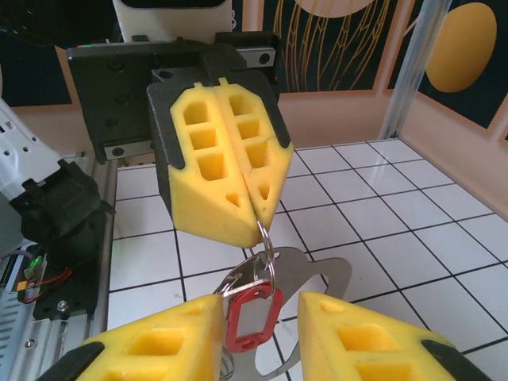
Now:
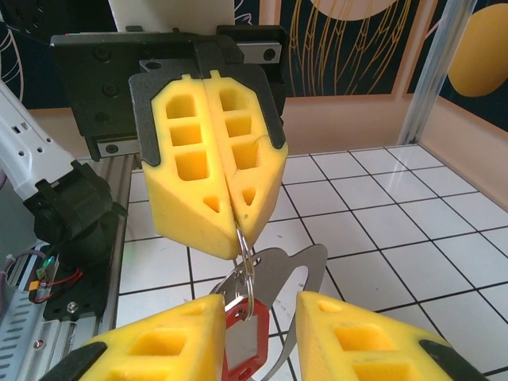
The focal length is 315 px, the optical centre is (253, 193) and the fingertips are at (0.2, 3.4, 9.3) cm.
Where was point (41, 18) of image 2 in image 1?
[31, 20]
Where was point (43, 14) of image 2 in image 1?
[32, 16]
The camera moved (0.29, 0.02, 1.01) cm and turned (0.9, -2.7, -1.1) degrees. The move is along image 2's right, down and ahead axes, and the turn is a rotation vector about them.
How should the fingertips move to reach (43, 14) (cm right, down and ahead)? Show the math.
Same point in image 1: (32, 16)
Lens distortion: small
Without the rotation = (32, 16) rotated by (-0.9, 2.7, 1.1) degrees = (58, 24)
Shift in x = 58 - 43 = 15 px
Pixels from centre = 58 - 253 = -195 px
Depth = (focal length * move right - pixels from centre * move ahead) / shift = (315 * 0.29 - (-195) * 1.01) / 15 = (91.35 - (-196.95)) / 15 = 288.3 / 15 = 19.2 cm
Right of the camera: about -13.0 cm
Down from the camera: about -11.1 cm
From the fingertips = (right, down, depth) - fingertips = (-13.0, -11.1, 19.2) - (0.2, 3.4, 9.3) = (-13.2, -14.5, 9.9) cm
Between the fingers? no
